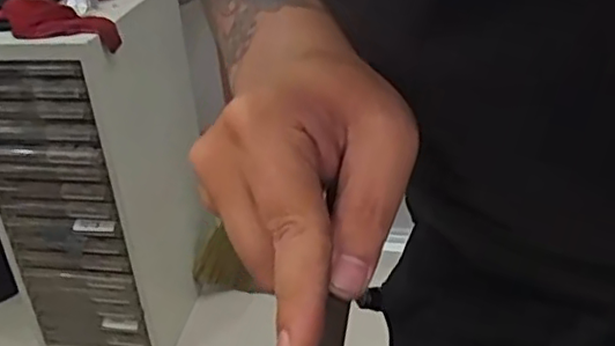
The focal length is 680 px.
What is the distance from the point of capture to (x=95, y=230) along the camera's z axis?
1267 millimetres

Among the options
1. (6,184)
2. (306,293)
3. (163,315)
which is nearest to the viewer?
(306,293)

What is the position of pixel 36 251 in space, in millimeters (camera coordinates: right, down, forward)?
(-524, 152, 1310)

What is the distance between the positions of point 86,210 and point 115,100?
233mm

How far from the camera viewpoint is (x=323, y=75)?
240 millimetres

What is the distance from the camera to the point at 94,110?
1123 millimetres

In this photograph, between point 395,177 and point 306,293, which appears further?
point 395,177

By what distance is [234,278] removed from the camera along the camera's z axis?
1.62 m

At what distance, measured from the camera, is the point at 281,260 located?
0.21 meters

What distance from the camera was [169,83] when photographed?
4.483ft

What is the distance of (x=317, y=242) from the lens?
0.21 meters

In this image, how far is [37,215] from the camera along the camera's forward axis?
1.27 meters

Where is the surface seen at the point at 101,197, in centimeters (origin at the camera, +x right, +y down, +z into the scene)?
(-37.7, 4.4, 124.2)

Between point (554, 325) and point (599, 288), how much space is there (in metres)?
0.04

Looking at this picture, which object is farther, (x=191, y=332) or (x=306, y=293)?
(x=191, y=332)

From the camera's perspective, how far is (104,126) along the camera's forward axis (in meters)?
1.14

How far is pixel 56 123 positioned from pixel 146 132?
16.7cm

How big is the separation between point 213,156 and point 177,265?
1.29 m

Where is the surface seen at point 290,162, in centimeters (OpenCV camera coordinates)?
(-0.5, -0.3, 21.9)

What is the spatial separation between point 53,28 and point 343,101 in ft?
3.25

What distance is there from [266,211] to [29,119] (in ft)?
3.70

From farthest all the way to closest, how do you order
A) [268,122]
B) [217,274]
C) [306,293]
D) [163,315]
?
[217,274] > [163,315] > [268,122] > [306,293]

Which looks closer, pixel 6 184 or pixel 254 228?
pixel 254 228
